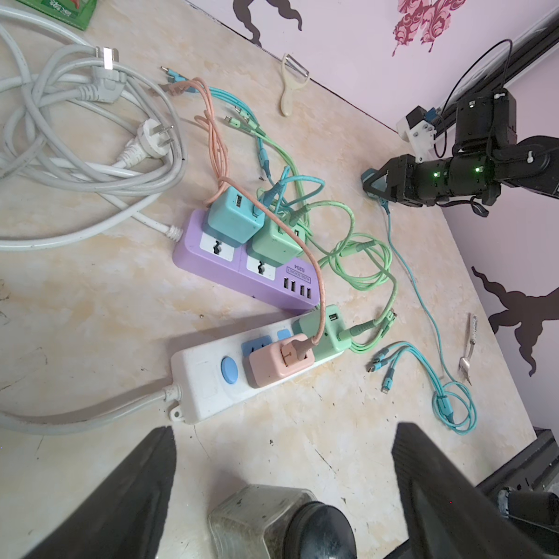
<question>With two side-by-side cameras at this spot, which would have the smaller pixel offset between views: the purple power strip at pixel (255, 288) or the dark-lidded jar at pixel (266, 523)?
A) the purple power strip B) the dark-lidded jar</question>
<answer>A)</answer>
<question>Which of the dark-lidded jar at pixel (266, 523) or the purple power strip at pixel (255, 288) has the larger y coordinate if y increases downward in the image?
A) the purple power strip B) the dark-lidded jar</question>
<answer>B)</answer>
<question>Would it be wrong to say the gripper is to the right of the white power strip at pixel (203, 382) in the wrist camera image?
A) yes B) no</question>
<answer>B)</answer>
